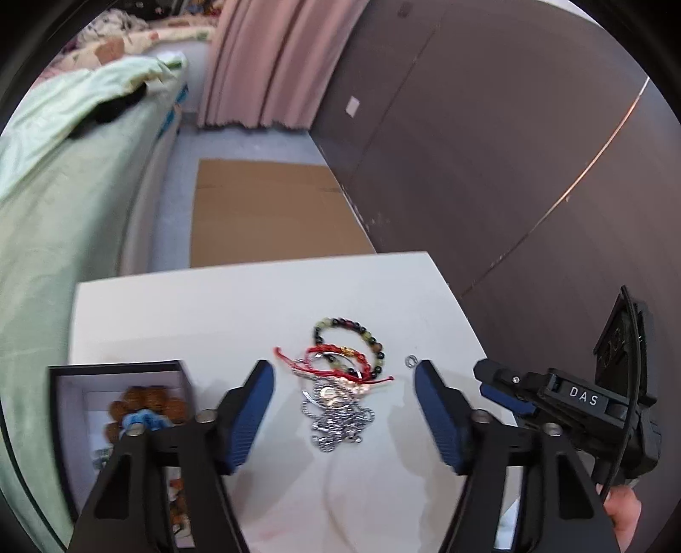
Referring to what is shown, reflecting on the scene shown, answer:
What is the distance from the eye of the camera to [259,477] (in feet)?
0.505

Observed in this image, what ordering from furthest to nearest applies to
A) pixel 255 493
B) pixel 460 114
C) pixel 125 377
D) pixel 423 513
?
pixel 460 114 → pixel 423 513 → pixel 255 493 → pixel 125 377

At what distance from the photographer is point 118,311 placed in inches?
6.71

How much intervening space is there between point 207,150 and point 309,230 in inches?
29.34

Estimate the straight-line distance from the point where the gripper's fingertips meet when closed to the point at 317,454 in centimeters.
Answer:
10.6

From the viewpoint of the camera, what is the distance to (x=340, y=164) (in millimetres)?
1209

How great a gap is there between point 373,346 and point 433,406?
0.162 meters

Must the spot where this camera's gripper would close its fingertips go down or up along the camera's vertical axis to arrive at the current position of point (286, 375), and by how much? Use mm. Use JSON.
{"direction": "down", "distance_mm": 32}

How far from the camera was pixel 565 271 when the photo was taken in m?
0.437

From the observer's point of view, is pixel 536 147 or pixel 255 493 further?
pixel 536 147

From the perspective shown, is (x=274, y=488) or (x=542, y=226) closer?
(x=274, y=488)

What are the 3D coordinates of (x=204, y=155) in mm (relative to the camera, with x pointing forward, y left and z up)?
(1025, 678, 693)

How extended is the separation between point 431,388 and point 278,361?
0.491 feet

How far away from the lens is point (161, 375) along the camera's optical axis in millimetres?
129

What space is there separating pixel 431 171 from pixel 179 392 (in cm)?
86.6

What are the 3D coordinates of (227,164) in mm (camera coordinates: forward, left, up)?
(1041, 545, 623)

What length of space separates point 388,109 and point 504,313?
2.885 ft

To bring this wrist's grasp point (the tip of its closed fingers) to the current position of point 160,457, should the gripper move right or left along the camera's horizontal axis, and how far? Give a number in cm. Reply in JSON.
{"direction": "left", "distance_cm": 5.9}

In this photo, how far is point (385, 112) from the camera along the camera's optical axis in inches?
34.47

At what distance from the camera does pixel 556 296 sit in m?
0.466

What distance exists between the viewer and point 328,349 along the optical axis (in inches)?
9.14

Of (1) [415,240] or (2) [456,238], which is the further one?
(1) [415,240]

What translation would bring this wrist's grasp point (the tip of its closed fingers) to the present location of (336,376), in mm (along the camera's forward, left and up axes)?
(75, 4, -30)

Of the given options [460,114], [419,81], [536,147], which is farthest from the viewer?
[419,81]

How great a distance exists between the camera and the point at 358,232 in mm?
1074

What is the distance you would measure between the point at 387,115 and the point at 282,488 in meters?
1.157

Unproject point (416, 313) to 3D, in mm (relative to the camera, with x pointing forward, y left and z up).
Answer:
(303, -88, -20)
